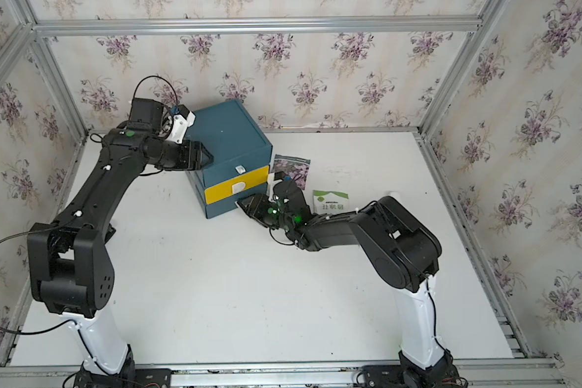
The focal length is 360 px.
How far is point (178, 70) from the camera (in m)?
1.089
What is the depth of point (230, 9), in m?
0.962
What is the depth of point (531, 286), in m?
0.853
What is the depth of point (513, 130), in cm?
89.8
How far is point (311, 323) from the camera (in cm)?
83.4
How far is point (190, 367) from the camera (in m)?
0.776
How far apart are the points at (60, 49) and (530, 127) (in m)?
1.225
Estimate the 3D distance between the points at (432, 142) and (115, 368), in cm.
116.1
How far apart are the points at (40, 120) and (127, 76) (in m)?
0.277
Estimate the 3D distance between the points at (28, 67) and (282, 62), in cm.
71.0
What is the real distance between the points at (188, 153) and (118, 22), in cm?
45.6
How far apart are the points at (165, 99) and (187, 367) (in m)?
0.767
